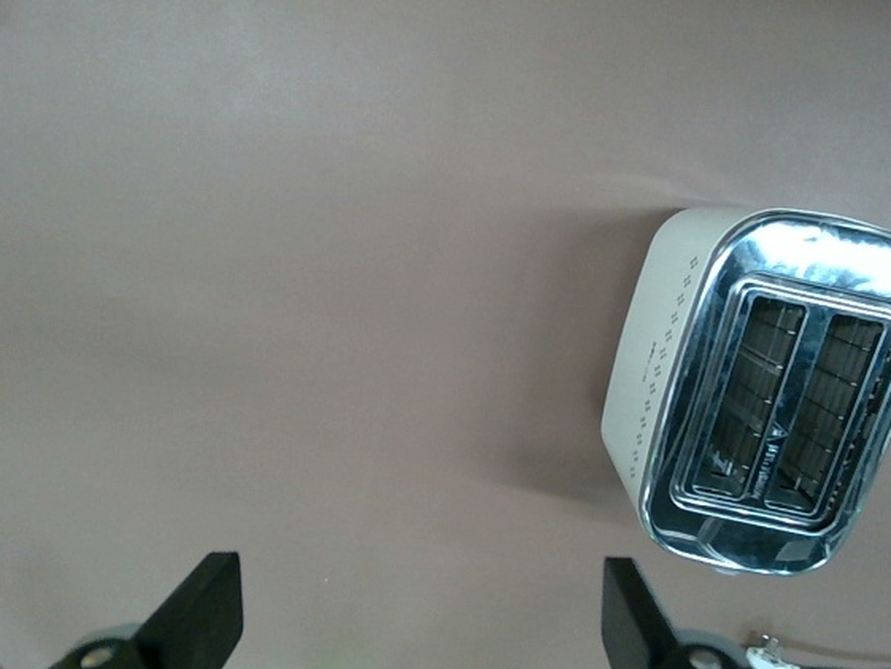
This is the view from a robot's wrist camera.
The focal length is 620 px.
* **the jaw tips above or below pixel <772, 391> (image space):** below
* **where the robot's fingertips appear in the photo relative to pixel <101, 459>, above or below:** below
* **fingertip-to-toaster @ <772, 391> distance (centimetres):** 32.6
